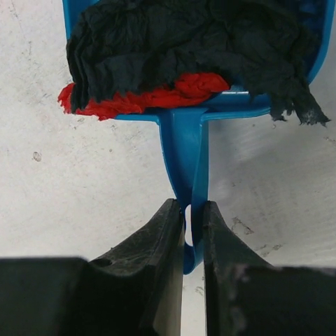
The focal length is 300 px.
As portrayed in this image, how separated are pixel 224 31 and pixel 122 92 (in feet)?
0.153

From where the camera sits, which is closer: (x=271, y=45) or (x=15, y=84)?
(x=271, y=45)

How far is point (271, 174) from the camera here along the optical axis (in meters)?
0.158

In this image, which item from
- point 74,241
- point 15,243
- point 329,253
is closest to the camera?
point 329,253

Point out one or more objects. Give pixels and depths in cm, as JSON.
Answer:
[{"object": "red scrap", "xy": [139, 98], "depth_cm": 13.0}, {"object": "bright blue dustpan", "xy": [311, 57], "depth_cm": 11.0}]

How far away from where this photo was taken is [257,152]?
15.6cm

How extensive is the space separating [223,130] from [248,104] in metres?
0.034

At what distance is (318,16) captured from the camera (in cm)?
11.0

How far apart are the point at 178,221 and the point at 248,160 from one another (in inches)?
2.57

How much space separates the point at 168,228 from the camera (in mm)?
104

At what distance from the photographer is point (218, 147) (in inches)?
6.44

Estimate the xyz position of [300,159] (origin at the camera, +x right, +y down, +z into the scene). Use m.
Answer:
(0.068, -0.005, 0.149)

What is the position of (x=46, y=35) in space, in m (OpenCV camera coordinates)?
(-0.068, -0.075, 0.180)

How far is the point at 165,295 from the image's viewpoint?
0.069 metres

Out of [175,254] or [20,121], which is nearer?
[175,254]

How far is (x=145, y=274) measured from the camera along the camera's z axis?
0.064 metres

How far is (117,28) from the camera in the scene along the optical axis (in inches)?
5.14
